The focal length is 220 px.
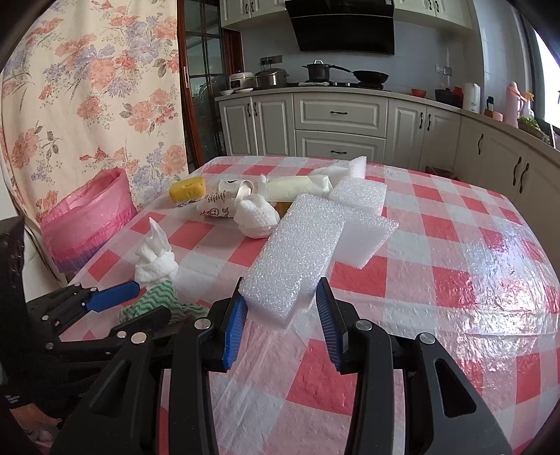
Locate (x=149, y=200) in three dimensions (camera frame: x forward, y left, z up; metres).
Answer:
(0.653, 0.464, 0.108)

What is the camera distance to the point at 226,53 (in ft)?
5.739

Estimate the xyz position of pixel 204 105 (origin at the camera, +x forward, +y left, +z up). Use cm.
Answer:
(186.1, 79.4, 130.6)

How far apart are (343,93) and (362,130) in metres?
0.313

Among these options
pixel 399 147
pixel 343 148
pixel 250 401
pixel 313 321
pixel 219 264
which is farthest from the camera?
pixel 343 148

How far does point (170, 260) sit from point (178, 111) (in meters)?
0.712

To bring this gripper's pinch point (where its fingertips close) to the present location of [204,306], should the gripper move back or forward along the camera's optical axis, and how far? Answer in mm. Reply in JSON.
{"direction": "forward", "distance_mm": 62}

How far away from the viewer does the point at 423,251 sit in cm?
22.1

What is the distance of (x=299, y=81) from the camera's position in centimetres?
180.4

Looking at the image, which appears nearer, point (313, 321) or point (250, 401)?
point (250, 401)

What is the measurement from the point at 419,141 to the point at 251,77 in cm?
166.4

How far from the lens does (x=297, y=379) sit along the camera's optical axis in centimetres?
13.3

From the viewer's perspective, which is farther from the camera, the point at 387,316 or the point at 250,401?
the point at 387,316

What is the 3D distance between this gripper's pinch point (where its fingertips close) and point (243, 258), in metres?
0.120

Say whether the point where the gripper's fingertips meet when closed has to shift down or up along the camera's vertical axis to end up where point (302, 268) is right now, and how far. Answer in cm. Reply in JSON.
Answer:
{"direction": "up", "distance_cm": 1.8}

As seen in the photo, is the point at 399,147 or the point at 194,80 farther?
the point at 194,80

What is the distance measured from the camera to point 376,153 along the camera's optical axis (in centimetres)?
147.6

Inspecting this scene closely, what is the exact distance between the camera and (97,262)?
253 millimetres

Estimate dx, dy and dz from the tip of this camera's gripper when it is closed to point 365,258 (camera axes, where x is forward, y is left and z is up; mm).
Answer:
(9, -56, 18)

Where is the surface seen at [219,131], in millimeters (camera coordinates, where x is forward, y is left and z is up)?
(2119, 674, 1093)

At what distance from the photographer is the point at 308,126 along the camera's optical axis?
5.220ft

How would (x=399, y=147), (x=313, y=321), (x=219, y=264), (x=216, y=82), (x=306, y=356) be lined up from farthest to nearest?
(x=216, y=82) > (x=399, y=147) > (x=219, y=264) > (x=313, y=321) > (x=306, y=356)

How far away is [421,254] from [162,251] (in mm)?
294

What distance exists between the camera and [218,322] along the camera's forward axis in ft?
0.268

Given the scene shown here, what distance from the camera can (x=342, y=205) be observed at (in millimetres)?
134

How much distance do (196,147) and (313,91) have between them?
1193mm

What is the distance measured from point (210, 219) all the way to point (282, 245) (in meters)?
0.225
